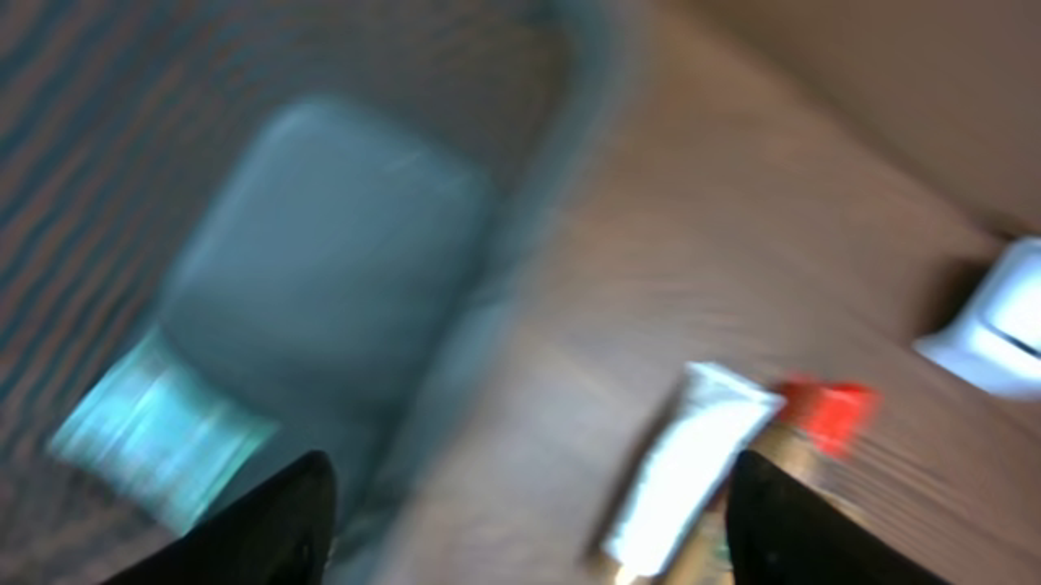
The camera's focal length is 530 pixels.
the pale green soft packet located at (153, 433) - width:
12.5 centimeters
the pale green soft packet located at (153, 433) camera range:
40.5 centimeters
